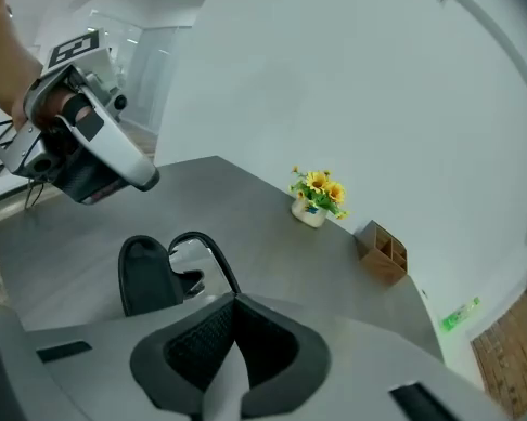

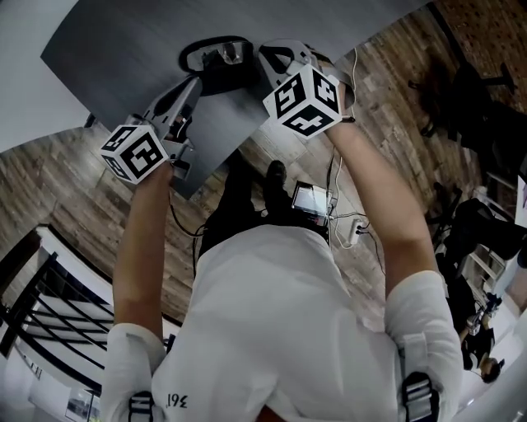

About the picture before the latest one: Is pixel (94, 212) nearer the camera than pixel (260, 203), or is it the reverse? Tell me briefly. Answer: Looks like pixel (94, 212).
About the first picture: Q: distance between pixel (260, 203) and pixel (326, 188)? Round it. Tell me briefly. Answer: It's about 0.22 m.
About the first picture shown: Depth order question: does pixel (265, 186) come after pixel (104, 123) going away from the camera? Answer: yes
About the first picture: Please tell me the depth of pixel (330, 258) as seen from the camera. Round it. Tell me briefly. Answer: Estimated at 0.48 m.
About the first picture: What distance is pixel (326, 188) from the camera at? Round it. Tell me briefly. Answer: Looks like 0.51 m.
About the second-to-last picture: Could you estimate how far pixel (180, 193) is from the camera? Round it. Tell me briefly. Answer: Approximately 0.38 m.
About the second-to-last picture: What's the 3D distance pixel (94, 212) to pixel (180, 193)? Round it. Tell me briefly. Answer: The distance is about 0.20 m.
